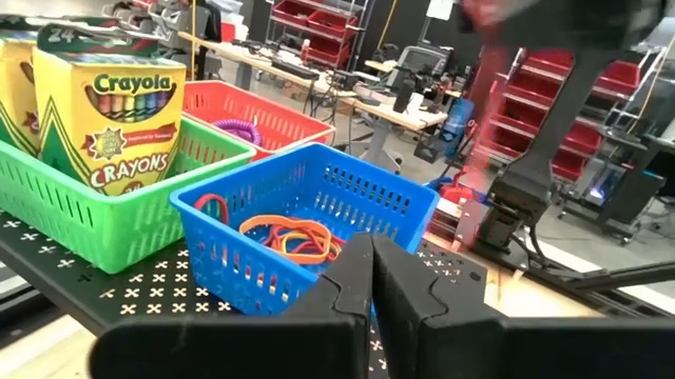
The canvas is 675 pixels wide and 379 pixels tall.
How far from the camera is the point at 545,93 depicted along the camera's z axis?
3622 mm

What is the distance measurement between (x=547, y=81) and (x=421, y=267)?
4315 millimetres

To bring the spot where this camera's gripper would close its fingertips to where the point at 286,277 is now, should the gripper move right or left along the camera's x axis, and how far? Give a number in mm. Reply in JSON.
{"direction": "left", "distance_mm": 33}

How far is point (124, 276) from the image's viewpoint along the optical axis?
0.181m

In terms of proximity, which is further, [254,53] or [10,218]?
[254,53]

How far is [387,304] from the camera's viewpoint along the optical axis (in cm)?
8.1

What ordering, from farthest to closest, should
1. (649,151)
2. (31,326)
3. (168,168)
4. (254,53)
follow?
(649,151), (254,53), (31,326), (168,168)

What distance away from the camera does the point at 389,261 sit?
0.271 ft

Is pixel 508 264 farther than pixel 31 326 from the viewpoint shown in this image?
Yes

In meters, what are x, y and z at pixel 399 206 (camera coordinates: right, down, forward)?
(0.046, 0.011, 0.267)

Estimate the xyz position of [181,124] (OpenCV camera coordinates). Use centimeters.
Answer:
(-11.7, -5.0, 25.1)

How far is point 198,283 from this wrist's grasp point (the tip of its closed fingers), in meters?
0.122

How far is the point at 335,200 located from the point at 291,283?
0.471 feet

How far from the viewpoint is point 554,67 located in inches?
139.17

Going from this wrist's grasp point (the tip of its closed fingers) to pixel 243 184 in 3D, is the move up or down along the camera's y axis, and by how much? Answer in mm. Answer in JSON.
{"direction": "up", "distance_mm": 24}

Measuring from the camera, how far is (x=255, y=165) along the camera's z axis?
8.44 inches

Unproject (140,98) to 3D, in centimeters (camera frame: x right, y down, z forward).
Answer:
(-11.8, -5.6, 20.0)

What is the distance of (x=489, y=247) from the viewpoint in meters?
0.586

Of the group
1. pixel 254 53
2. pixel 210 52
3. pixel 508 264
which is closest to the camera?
pixel 508 264

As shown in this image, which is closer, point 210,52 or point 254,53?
point 254,53

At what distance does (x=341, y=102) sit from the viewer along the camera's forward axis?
1.905 meters

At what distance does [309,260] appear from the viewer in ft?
0.686

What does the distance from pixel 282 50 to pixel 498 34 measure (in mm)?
2656

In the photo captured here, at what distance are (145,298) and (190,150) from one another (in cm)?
11.8

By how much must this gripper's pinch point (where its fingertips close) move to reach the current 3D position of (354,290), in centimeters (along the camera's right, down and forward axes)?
(-0.7, 0.0, -4.1)

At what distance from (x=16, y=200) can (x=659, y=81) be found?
458.9cm

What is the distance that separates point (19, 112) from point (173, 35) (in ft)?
8.657
